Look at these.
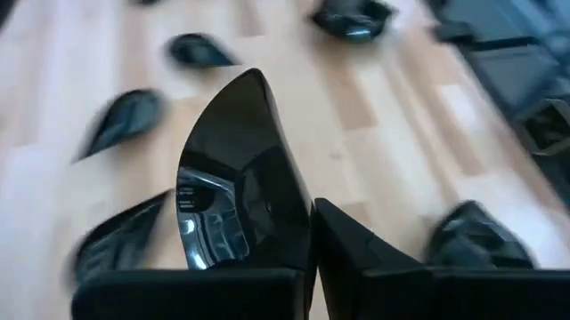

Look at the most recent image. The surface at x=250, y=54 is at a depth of 33.2cm.
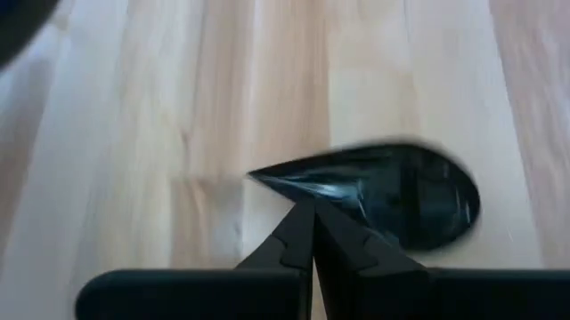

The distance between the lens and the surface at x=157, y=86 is 17.0cm.
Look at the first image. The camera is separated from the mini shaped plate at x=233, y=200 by 11.5cm.
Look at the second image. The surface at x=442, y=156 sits 13.0cm from the camera.
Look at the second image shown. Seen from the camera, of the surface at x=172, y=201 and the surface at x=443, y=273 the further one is the surface at x=172, y=201.
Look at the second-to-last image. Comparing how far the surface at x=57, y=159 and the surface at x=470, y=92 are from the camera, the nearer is the surface at x=57, y=159.
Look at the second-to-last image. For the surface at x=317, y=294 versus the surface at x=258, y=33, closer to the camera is the surface at x=317, y=294.
